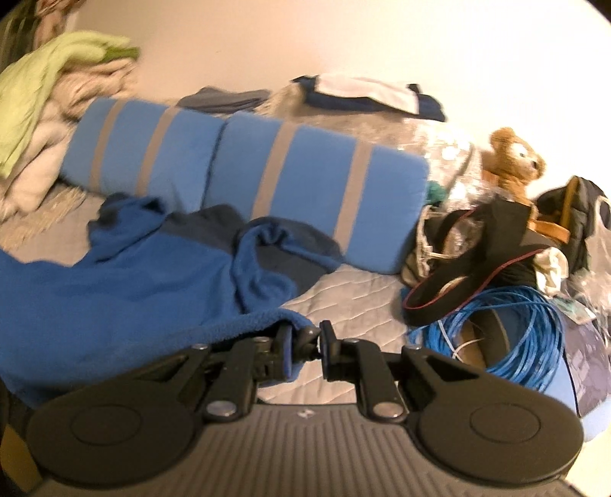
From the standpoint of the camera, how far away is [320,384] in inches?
15.55

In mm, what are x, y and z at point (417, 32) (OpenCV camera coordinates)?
(400, -812, 716)

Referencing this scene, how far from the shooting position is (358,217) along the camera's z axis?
2.273ft

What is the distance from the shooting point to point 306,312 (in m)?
0.536

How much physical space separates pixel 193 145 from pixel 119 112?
306 mm

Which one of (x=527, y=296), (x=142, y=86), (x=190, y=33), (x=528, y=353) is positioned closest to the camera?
(x=528, y=353)

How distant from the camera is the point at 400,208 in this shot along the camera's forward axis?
68.1 cm

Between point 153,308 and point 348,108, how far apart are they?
2.263 feet

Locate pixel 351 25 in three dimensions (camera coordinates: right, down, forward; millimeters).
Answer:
(162, -833, 751)

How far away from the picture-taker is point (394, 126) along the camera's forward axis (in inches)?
28.77

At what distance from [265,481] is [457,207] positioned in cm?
73.3

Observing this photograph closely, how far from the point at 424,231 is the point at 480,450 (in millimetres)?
694

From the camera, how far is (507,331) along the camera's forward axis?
0.436 meters

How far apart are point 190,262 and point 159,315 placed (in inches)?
6.05

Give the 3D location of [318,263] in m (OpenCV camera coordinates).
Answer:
(0.029, 0.009, 0.633)

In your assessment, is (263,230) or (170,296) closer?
(170,296)

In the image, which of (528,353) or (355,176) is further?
(355,176)

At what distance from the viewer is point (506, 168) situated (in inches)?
28.93

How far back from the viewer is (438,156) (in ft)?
2.443

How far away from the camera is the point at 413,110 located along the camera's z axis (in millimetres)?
678

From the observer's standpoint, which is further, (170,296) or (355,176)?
(355,176)

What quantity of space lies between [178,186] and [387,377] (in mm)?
783

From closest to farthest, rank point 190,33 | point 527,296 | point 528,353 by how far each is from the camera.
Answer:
1. point 528,353
2. point 527,296
3. point 190,33
